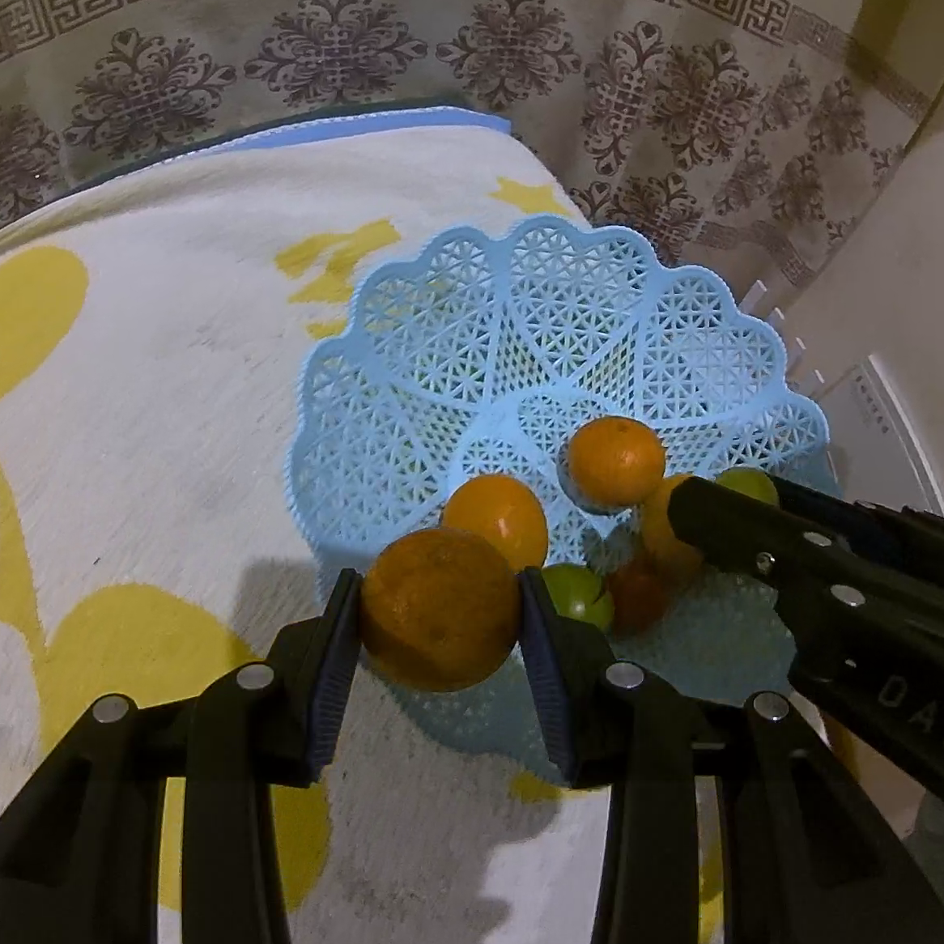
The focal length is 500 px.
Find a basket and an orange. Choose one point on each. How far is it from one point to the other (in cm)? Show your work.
Basket: pixel (482, 349), depth ≈ 21.4 cm
Orange: pixel (500, 509), depth ≈ 16.7 cm
Gap across the image ≈ 6.4 cm
Depth gap = 21.4 − 16.7 = 4.7 cm
Total distance = √(gap across the image² + depth gap²) = √(6.4² + 4.7²) = 7.9 cm
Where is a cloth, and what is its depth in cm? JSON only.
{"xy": [720, 89], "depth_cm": 30.1}
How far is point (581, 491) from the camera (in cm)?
20.2
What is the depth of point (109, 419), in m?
0.205
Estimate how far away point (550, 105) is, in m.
0.383
